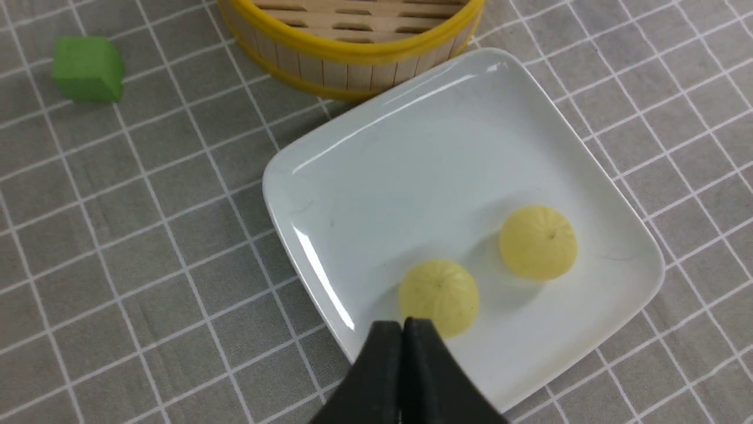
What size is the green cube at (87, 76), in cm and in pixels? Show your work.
Real span ≈ 4.7 cm
Opposite edges: (87, 37), (87, 101)
Span in pixels = 101 - 37 = 64 px
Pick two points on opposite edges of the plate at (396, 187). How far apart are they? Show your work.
Real span ≈ 24.3 cm
Opposite edges: (369, 101), (553, 377)
Span in pixels = sqrt((553 - 369)^2 + (377 - 101)^2) = 332 px
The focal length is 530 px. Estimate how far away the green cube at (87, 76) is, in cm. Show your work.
Depth = focal length * real span / span in pixels = 530 * 4.7 / 64 = 38.9 cm
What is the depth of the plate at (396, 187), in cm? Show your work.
Depth = focal length * real span / span in pixels = 530 * 24.3 / 332 = 38.8 cm
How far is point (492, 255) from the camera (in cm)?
40.1
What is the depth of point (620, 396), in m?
0.382
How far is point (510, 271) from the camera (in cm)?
39.8
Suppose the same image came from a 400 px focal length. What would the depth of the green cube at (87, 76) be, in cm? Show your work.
Depth = focal length * real span / span in pixels = 400 * 4.7 / 64 = 29.4 cm
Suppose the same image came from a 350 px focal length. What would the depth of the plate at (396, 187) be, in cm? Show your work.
Depth = focal length * real span / span in pixels = 350 * 24.3 / 332 = 25.6 cm
